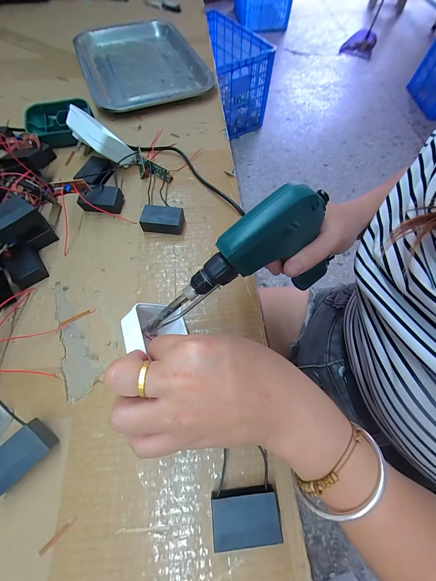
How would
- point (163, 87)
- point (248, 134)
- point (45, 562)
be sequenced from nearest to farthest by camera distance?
point (45, 562)
point (163, 87)
point (248, 134)

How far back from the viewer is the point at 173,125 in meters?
0.37

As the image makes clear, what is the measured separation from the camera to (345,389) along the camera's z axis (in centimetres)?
32.2

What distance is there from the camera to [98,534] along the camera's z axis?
0.557 feet

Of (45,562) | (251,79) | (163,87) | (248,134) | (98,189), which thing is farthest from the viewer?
(248,134)

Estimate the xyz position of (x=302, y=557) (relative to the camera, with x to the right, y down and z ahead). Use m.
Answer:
(0.061, 0.193, 0.166)

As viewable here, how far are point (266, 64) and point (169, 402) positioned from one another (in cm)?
207.6

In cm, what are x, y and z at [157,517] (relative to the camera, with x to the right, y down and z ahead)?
(-4.6, 17.1, 17.4)

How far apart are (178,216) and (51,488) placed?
27.6 cm

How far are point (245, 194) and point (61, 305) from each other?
138.8 centimetres

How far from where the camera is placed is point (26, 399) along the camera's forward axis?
0.687 ft

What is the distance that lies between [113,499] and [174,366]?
5.44 inches

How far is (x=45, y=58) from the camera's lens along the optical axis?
48.3 centimetres

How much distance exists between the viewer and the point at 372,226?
0.24 meters

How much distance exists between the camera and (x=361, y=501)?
13.4 cm

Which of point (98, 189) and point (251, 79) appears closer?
point (98, 189)

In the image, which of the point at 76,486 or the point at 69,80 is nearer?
the point at 76,486

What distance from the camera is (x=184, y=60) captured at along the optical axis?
45.9 cm

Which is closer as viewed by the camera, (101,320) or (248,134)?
(101,320)

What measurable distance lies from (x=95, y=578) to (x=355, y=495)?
18.6 centimetres

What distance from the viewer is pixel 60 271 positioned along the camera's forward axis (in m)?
0.26

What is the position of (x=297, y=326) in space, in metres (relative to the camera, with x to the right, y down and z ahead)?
(0.148, 0.068, 0.430)

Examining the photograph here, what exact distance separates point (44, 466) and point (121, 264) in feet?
0.64
